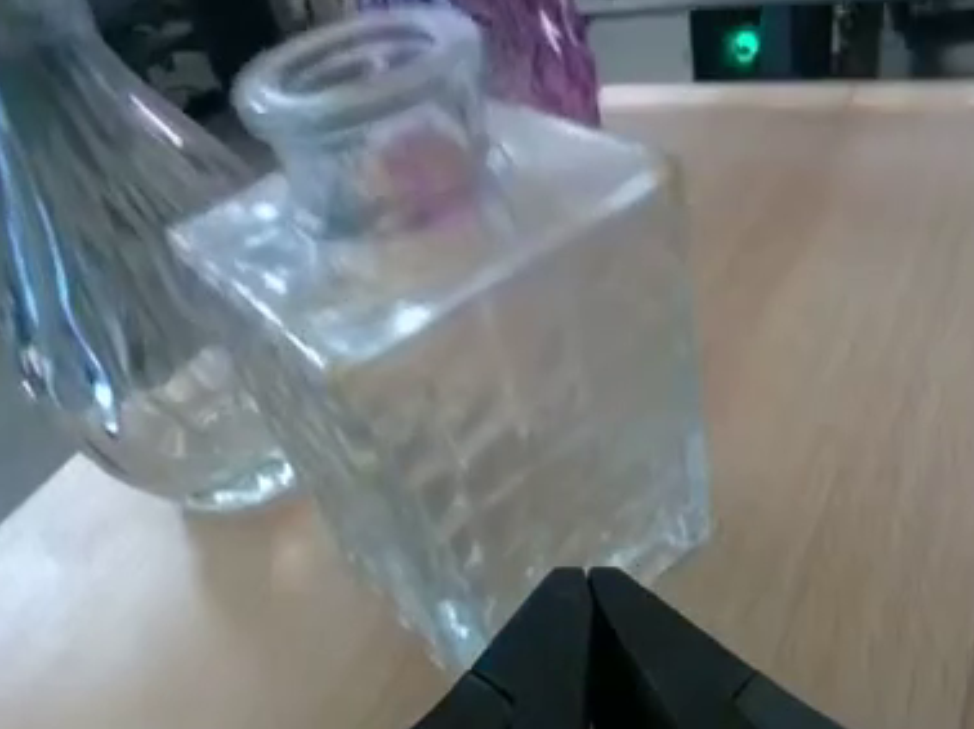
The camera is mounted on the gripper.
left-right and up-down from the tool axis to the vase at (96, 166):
7.9 centimetres to the left; 5.4 centimetres up
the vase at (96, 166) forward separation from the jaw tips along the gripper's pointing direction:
4.6 centimetres
